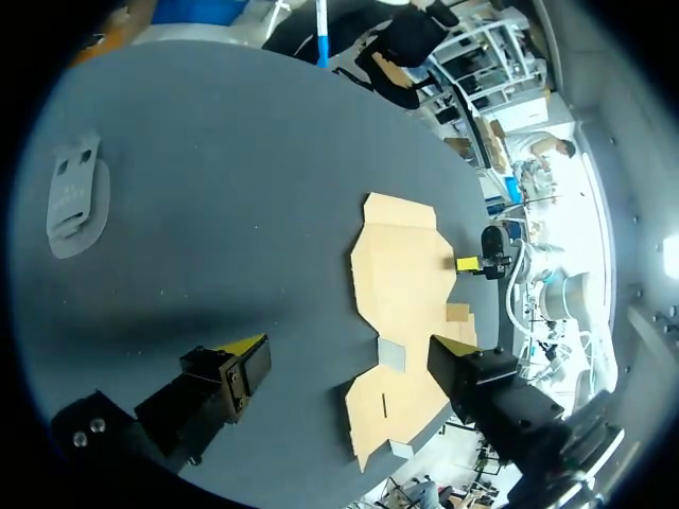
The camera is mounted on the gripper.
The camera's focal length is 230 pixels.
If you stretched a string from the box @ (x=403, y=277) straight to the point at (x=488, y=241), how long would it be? 25.1 centimetres.
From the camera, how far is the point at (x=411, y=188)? 35.5 centimetres.
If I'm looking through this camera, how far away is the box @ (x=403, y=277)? 31.0 centimetres.
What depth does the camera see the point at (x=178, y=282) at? 13.6 centimetres.
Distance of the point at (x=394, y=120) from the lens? 36.0 centimetres.
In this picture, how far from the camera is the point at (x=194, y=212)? 14.9 centimetres.
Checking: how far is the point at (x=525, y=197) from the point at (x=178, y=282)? 503.3 centimetres.
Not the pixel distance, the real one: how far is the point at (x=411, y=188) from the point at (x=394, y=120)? 14.8 centimetres.
